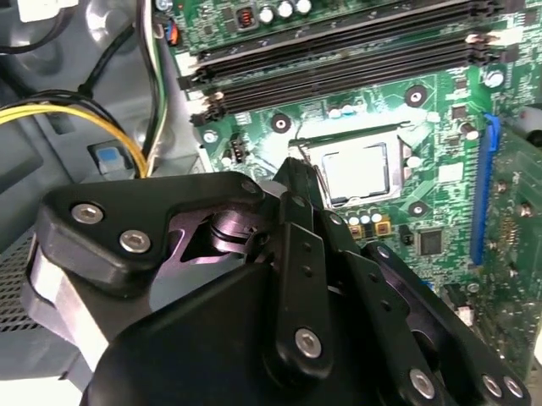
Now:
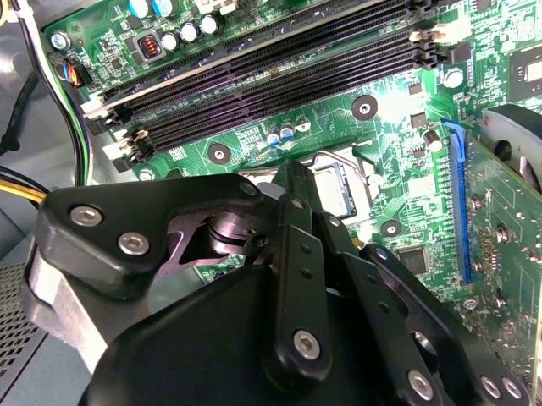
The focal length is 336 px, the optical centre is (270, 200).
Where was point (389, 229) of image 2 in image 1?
[415, 209]
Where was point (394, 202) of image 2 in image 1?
[424, 185]
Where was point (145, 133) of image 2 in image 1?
[221, 95]
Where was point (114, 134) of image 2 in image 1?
[189, 94]
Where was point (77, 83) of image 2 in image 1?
[174, 41]
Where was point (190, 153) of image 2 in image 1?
[255, 120]
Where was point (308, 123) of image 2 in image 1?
[365, 104]
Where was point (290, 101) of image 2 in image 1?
[354, 83]
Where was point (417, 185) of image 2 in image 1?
[446, 171]
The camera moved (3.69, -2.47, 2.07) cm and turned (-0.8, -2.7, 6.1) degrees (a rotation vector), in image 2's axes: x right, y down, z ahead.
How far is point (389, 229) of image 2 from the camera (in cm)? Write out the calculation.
Same point in image 1: (415, 209)
Lens distortion: small
Without the rotation = (415, 209) rotated by (0.8, 2.7, -6.1) degrees = (434, 188)
Parallax in x = 434 - 389 = 45 px
Pixels from centre = 434 - 270 = 164 px
Depth = (focal length * move right - pixels from centre * move ahead) / parallax = (336 * 3.69 - 164 * 2.07) / 45 = (1239.84 - 339.48) / 45 = 900.36 / 45 = 20.0 cm
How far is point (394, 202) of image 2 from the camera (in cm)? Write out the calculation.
Same point in image 1: (424, 185)
Lens distortion: small
Without the rotation = (424, 185) rotated by (0.8, 2.7, -6.1) degrees = (441, 162)
Parallax in x = 441 - 394 = 47 px
Pixels from centre = 441 - 270 = 171 px
Depth = (focal length * move right - pixels from centre * move ahead) / parallax = (336 * 3.69 - 171 * 2.07) / 47 = (1239.84 - 353.97) / 47 = 885.87 / 47 = 18.8 cm
